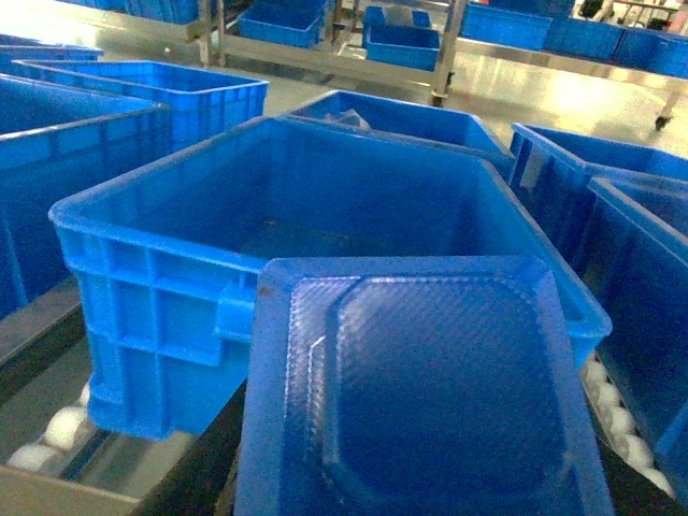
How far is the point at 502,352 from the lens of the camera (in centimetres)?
6.2

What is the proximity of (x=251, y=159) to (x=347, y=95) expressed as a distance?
0.565 metres

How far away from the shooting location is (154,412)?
29.8 cm

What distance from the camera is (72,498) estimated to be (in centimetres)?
26.1

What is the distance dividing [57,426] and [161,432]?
8.7cm

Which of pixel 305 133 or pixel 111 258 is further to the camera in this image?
pixel 305 133

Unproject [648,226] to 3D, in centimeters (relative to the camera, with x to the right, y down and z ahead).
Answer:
(30.0, -4.3, 43.7)

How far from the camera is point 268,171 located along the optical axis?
2.065 feet

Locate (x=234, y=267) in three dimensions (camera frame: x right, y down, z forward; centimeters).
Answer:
(-6.1, -0.1, 22.2)

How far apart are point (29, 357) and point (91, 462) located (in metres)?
0.104

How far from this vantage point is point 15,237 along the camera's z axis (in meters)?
0.382

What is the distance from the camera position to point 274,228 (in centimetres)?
65.1

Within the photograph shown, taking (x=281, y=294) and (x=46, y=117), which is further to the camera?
(x=46, y=117)

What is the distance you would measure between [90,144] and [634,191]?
26.64 inches

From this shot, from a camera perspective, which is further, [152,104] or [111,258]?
[152,104]

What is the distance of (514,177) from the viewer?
956mm

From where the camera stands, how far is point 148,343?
0.265 m
